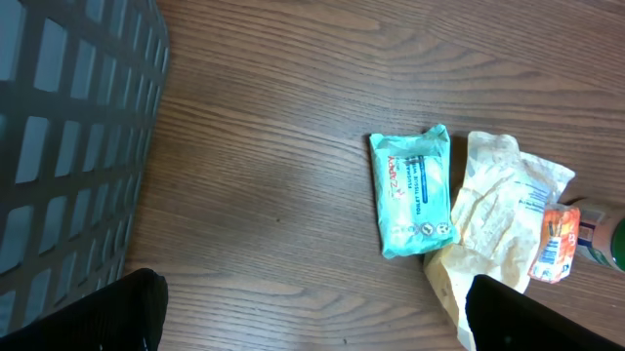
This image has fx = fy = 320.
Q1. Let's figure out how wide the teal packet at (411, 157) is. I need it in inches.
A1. ~2.7 in

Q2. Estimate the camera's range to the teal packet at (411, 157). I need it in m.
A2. ~0.305 m

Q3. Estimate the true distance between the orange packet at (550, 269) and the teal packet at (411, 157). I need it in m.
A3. ~0.178 m

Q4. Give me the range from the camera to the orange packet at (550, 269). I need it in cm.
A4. ~31.0 cm

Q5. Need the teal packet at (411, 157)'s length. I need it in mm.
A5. ~118 mm

